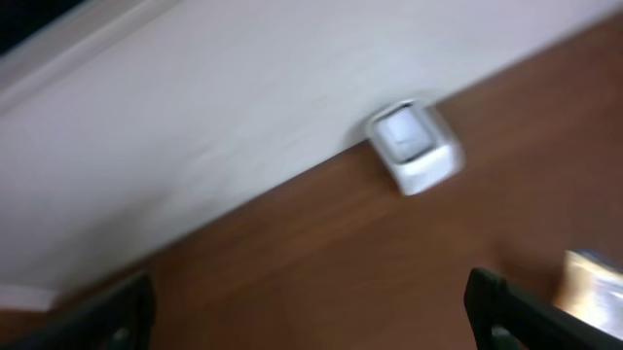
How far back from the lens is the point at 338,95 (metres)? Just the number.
0.487
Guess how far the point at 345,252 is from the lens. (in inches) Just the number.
20.2
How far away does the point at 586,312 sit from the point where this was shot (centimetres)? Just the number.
36.7
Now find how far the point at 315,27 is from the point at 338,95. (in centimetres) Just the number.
12.0
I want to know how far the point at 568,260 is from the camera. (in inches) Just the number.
15.7
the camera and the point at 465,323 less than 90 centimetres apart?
yes
